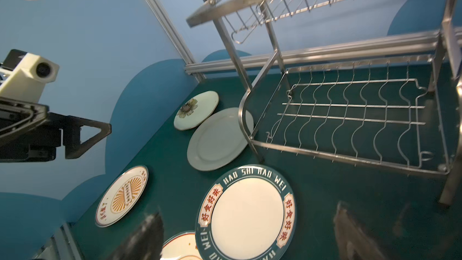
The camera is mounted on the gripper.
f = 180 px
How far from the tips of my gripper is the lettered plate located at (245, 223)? 30 centimeters, roughly.
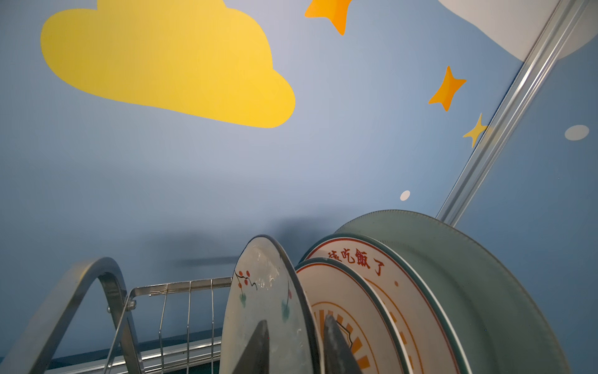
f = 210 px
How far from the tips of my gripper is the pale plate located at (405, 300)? 9 centimeters, roughly.
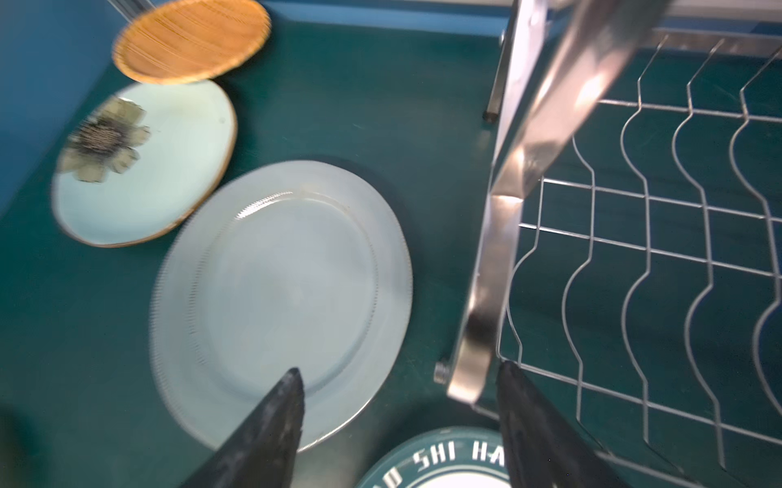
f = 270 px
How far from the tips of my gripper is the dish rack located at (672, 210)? 27 centimeters, roughly.
